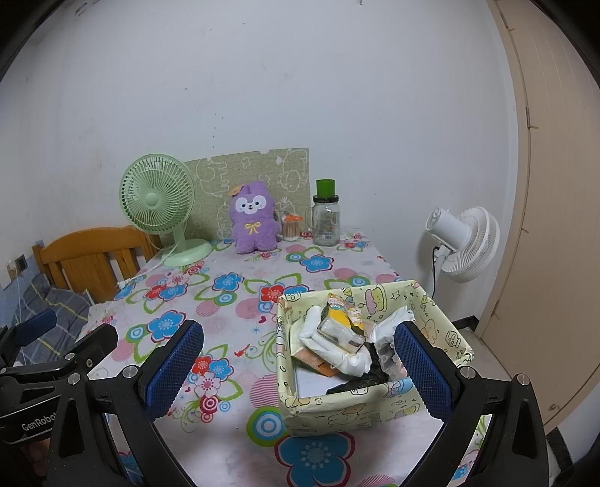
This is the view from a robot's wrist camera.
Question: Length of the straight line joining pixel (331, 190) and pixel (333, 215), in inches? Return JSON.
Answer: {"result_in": 3}

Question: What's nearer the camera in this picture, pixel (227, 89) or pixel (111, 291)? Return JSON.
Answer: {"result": "pixel (227, 89)"}

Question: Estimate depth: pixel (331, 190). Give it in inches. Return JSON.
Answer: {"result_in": 24}

